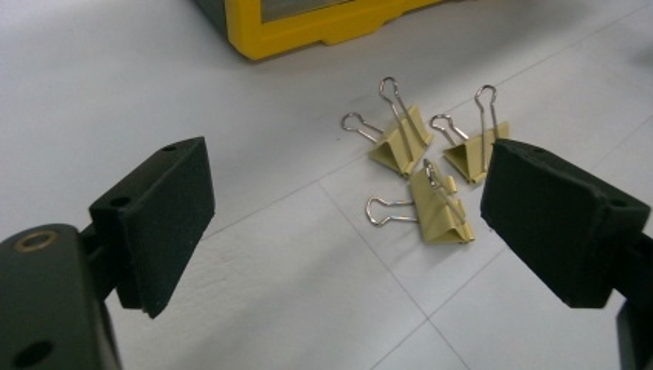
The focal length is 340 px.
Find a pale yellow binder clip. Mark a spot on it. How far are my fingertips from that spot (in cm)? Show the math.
Where the fingertips would meet: at (341, 170), depth ≈ 10.8 cm
Pale yellow binder clip: at (402, 142), depth ≈ 20.0 cm
Forward = object depth − fingertip depth = 20.0 − 10.8 = 9.2 cm
Right of the fingertips ≈ 4.1 cm
Down from the fingertips ≈ -2.1 cm
Straight-line distance = √(forward² + right² + down²) = √(9.2² + 4.1² + (-2.1)²) = 10.3 cm
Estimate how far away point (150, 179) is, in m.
0.07
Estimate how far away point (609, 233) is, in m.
0.07
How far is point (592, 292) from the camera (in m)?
0.07
